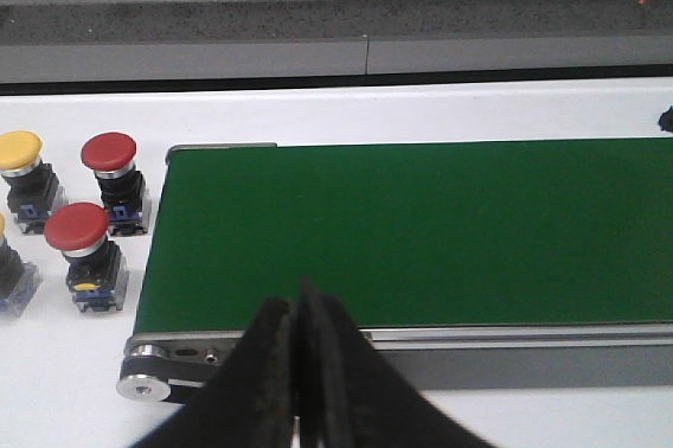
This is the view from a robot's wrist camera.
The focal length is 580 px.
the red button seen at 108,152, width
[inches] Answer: My estimate is 1.4 inches.
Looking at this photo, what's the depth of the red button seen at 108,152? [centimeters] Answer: The red button seen at 108,152 sits about 40.9 centimeters away.
